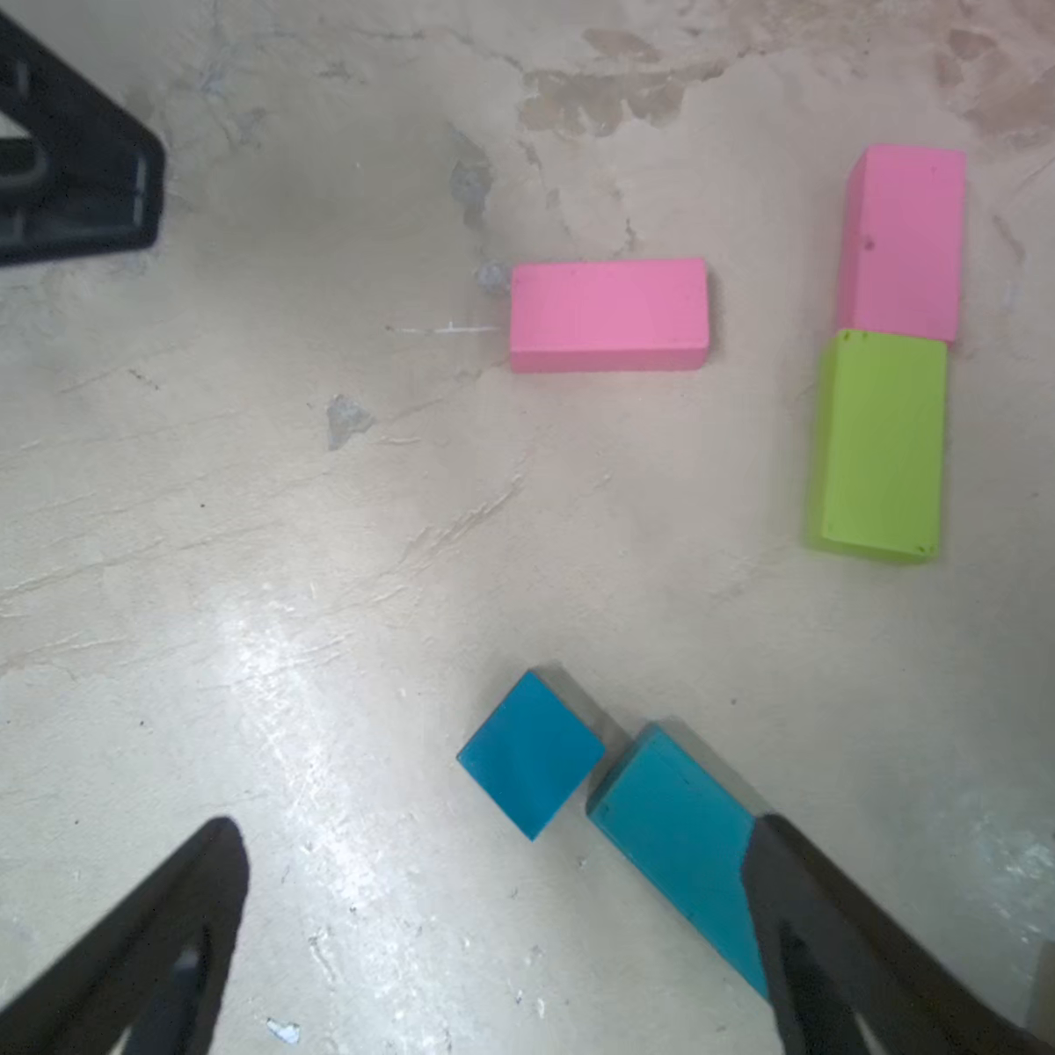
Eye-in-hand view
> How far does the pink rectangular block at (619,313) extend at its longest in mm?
About 60 millimeters.
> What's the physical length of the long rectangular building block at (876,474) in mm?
Around 62 millimeters long.
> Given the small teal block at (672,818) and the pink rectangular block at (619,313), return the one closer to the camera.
Closer: the small teal block
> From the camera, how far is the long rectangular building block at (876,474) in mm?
Close to 166 millimeters.
